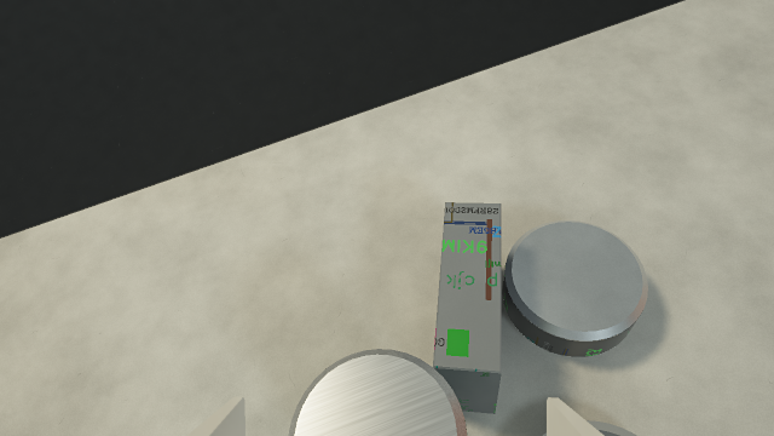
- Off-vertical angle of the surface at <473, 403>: 0°
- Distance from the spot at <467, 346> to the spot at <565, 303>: 3 in
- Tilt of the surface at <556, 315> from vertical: 90°
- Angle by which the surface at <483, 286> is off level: 0°
